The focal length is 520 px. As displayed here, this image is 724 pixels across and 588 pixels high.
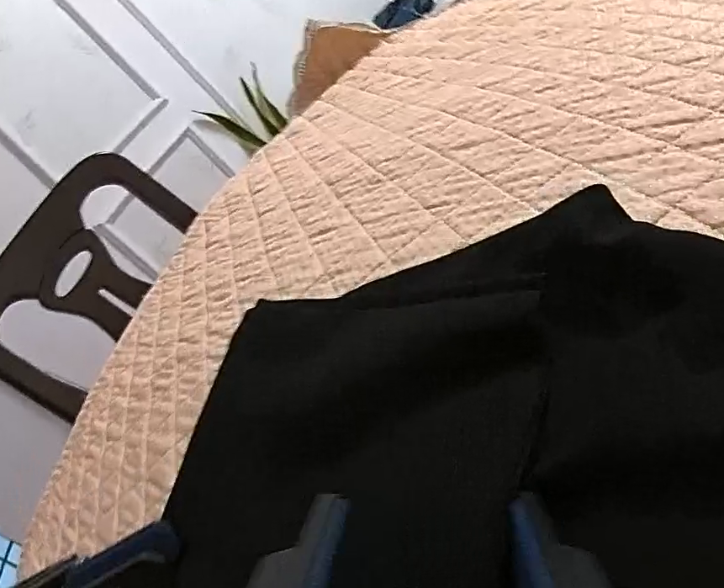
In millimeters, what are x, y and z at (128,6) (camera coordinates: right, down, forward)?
(-822, -1018, 1472)

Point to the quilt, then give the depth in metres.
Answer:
(679, 66), 0.207 metres

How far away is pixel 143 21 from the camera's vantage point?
1.518m

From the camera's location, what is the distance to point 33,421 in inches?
47.20

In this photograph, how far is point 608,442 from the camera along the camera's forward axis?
0.102 metres

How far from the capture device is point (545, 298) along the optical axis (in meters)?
0.142

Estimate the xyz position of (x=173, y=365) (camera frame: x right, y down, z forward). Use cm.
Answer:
(-12.8, 4.4, 33.4)

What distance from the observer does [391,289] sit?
19.0 centimetres

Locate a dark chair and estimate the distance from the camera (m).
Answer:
(64, 284), 0.721 m

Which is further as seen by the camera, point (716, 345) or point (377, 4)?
point (377, 4)

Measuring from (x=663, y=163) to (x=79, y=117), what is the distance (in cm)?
163.3

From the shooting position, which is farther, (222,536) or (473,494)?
(222,536)

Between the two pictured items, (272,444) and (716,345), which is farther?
(272,444)

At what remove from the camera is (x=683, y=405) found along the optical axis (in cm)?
9.5

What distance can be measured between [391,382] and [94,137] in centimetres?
159.8

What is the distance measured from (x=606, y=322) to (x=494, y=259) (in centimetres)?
5.1

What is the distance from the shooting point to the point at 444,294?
16.8 centimetres

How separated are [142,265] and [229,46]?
35.48 inches

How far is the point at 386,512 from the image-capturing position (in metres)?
0.129
